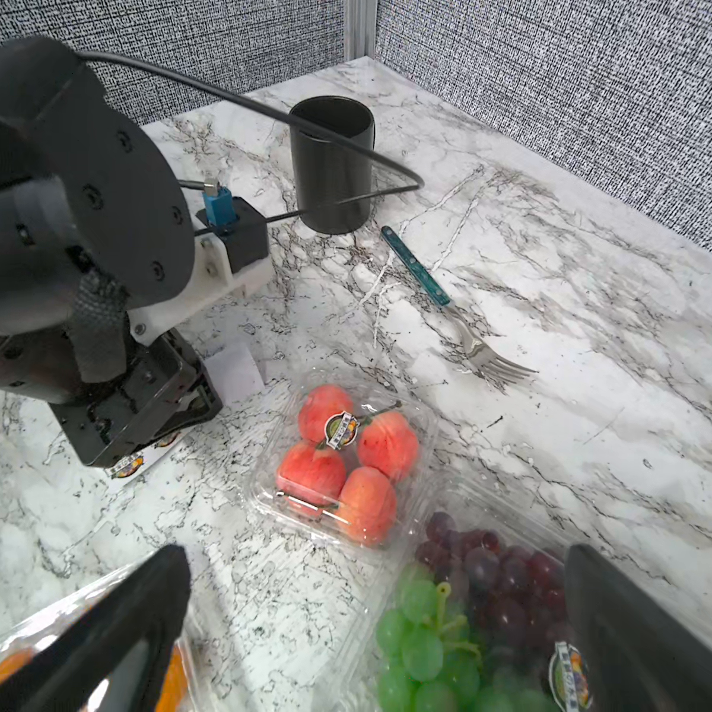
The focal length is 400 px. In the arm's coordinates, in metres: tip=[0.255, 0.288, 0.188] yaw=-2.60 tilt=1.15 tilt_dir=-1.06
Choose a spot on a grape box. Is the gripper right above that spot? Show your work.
Grape box: pixel (471, 617)
Spot straight below the gripper: (361, 645)
Gap right in the image: about 0.050 m
Gap up in the image: about 0.006 m
Image right, in the arm's axes = (cos(yaw), sin(yaw)) = (cos(-2.60), sin(-2.60)) = (-0.857, -0.516)
Image up, in the arm's axes = (-sin(yaw), cos(yaw)) = (0.516, -0.857)
Move = gap right * image right + gap up * image up = 0.050 * (-0.857, -0.516) + 0.006 * (0.516, -0.857) = (-0.040, -0.031) m
Goal = tip + move = (0.255, 0.288) + (-0.040, -0.031) = (0.215, 0.257) m
Length of the move = sqrt((-0.040)^2 + (-0.031)^2) = 0.051 m
Lined up (within 0.02 m)? 0.051 >= 0.02, so no
